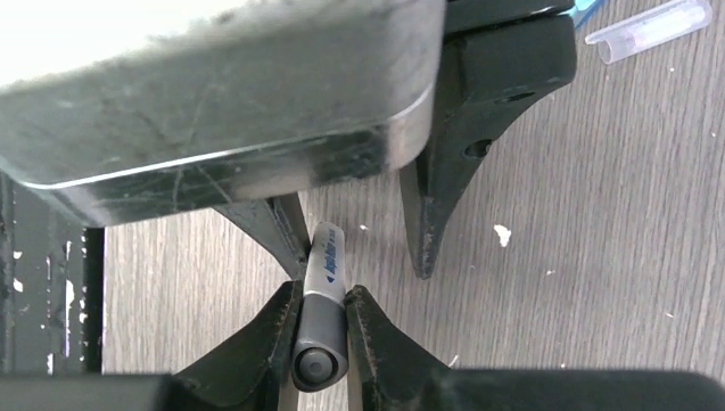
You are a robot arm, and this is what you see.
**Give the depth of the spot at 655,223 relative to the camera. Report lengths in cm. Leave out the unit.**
22.2

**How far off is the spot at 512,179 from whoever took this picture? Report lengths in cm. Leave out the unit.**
22.4

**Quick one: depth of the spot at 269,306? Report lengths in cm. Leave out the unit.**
11.9

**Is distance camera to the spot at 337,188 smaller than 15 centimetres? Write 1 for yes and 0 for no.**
0

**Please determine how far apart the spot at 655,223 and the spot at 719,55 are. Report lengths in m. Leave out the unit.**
0.073

